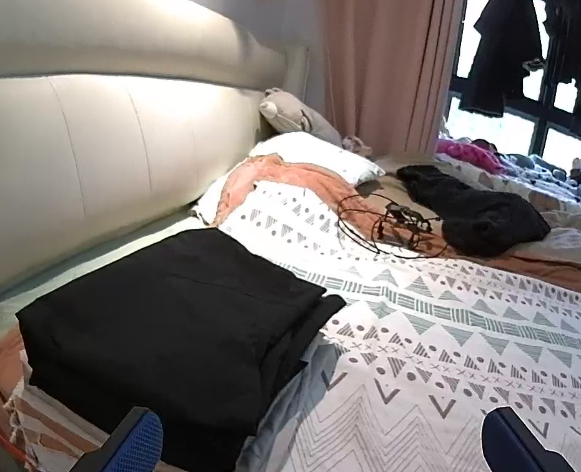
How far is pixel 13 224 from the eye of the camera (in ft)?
1.74

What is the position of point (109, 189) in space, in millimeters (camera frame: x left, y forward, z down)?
(381, 743, -109)

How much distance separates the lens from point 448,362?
1.793 feet

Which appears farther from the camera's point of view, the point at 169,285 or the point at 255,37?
the point at 255,37

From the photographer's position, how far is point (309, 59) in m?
1.75

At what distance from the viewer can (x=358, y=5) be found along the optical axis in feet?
5.22

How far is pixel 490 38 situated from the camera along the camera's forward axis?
1664 millimetres

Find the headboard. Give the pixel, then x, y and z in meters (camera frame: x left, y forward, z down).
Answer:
[97,144], at (0.389, 0.696, -0.198)

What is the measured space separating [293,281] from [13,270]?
0.50 m

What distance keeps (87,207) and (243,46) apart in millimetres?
874

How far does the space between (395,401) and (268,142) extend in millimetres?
1023

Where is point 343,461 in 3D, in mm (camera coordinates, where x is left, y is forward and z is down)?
(-52, 332, 223)

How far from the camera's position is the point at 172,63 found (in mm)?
953

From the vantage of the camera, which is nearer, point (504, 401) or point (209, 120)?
point (504, 401)

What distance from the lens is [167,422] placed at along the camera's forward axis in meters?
0.26

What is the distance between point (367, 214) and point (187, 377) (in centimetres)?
90.1

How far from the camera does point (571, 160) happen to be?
7.140 feet

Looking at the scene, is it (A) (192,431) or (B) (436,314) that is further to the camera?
(B) (436,314)
